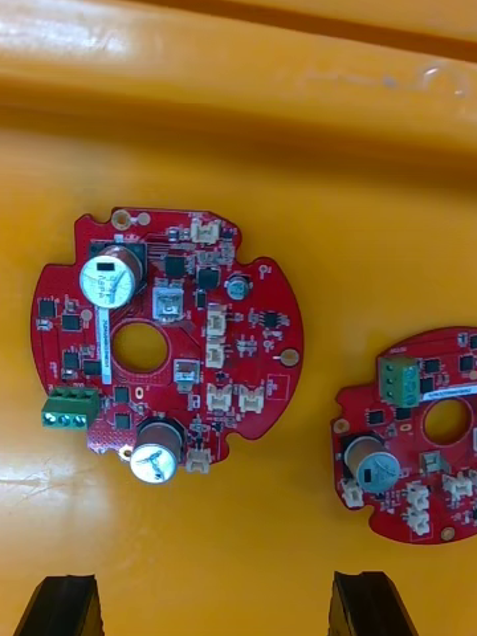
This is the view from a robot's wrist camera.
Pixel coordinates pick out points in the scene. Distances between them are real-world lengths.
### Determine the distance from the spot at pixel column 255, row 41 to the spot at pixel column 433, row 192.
Close to 10.4 cm.

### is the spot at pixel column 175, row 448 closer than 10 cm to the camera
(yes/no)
no

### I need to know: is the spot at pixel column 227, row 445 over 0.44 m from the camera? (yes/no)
no

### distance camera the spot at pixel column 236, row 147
That's 16.5 cm.

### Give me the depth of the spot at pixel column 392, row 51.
10.0 cm from the camera.

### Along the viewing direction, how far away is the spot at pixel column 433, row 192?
Looks like 17.9 cm.

